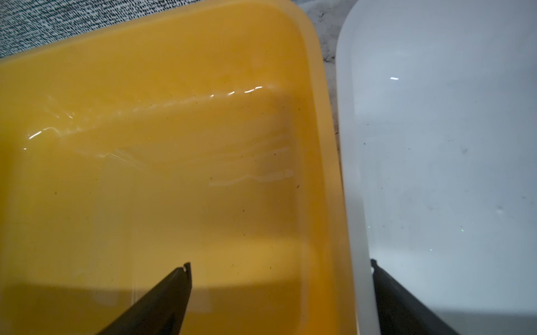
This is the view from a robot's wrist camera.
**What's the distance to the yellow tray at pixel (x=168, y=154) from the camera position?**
Depth: 17.9 centimeters.

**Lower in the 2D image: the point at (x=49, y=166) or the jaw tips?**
In the 2D image, the jaw tips appear lower than the point at (x=49, y=166).

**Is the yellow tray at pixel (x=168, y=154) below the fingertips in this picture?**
No.

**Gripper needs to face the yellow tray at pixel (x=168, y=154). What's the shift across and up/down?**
Translate 10.1 centimeters left and 2.0 centimeters up.

